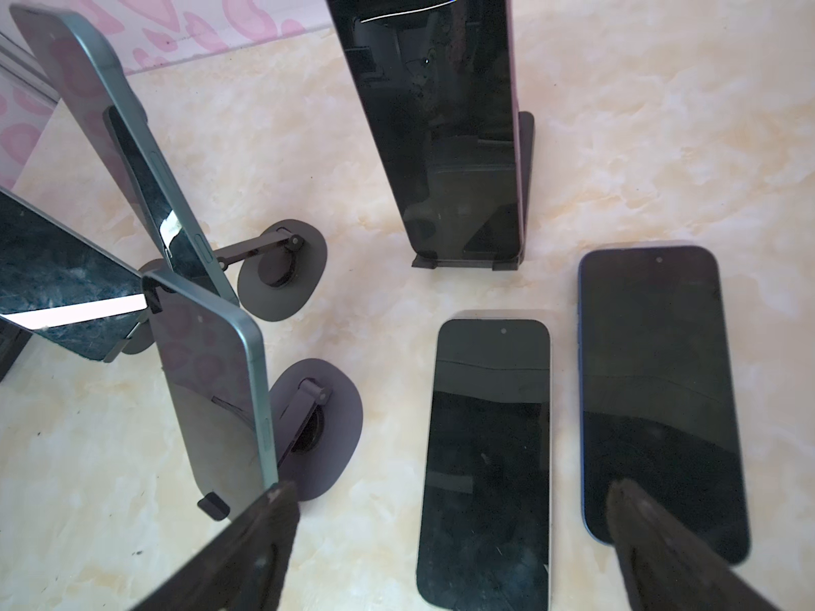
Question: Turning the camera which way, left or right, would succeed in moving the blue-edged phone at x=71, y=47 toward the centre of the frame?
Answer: Left

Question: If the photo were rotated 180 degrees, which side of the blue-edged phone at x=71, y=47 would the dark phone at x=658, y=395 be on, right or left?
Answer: Left

